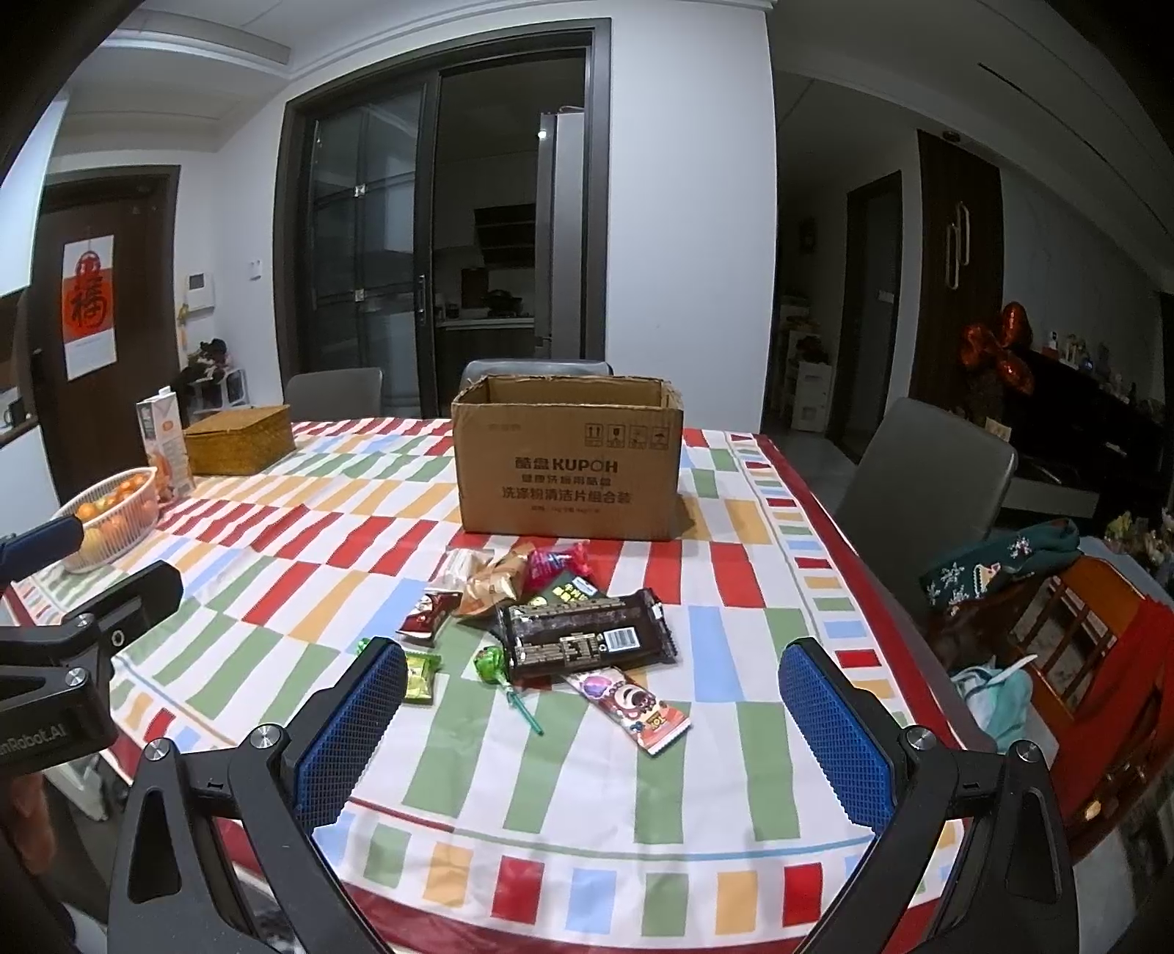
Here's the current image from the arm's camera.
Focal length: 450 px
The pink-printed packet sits 0.277 m from the camera.
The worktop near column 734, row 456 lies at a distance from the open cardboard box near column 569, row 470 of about 0.399 m.
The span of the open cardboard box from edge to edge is 0.227 m.
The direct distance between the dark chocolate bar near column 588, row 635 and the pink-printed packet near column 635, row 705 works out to 0.063 m.
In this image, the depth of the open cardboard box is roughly 0.451 m.
